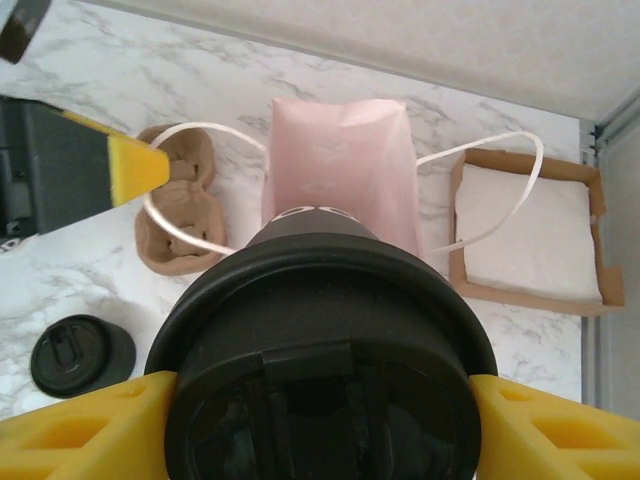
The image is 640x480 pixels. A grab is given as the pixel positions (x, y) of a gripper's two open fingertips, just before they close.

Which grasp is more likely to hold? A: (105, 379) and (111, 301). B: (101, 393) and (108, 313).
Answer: B

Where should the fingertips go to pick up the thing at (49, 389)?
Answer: [[91, 395], [97, 314]]

